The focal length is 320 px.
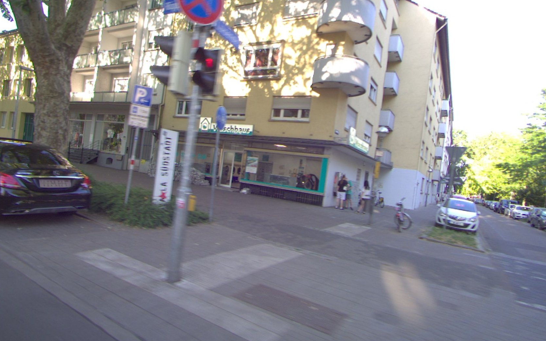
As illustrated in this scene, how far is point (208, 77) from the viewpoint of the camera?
147 inches

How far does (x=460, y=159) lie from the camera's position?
511 inches

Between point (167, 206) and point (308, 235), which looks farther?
point (308, 235)

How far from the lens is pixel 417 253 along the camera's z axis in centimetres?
830

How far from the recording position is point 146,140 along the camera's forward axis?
23.0 m

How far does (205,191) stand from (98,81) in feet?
53.5

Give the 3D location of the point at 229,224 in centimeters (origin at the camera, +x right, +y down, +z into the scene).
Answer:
(-117, 140, 861)

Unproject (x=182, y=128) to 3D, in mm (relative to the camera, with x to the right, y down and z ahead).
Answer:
(-6005, -2710, 21235)

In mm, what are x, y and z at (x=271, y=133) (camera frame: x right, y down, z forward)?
(-98, -2002, 17924)

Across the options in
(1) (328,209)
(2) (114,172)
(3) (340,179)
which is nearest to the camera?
(1) (328,209)

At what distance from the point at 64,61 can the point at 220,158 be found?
1123cm

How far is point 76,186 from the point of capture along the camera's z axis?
6.01m

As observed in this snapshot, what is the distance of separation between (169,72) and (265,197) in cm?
1398

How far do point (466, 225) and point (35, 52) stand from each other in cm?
1701

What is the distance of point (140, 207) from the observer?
23.1 ft

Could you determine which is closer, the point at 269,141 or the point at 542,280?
the point at 542,280

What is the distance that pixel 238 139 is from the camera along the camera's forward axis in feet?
60.3

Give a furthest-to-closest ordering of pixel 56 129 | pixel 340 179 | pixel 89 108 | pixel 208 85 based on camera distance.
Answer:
pixel 89 108 > pixel 340 179 > pixel 56 129 > pixel 208 85

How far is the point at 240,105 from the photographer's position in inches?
756

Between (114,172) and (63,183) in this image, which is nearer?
(63,183)

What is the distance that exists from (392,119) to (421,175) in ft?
19.4

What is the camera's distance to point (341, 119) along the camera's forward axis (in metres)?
17.0

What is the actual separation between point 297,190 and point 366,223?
4.72m
